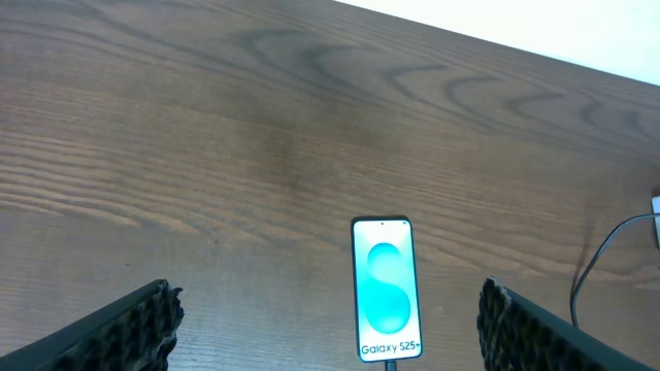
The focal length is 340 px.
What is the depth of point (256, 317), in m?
0.358
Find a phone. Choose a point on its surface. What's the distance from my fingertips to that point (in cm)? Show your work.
Where the fingertips would meet: at (329, 304), depth ≈ 9.5 cm
Phone: at (388, 323), depth ≈ 37.9 cm
Ahead = object depth - fingertip depth = 37.9 - 9.5 = 28.4 cm
Right of the fingertips ≈ 6.4 cm
Down from the fingertips ≈ 12.2 cm
Distance = √(ahead² + right² + down²) = √(28.4² + 6.4² + 12.2²) = 31.6 cm
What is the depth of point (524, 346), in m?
0.081
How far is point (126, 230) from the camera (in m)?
0.352
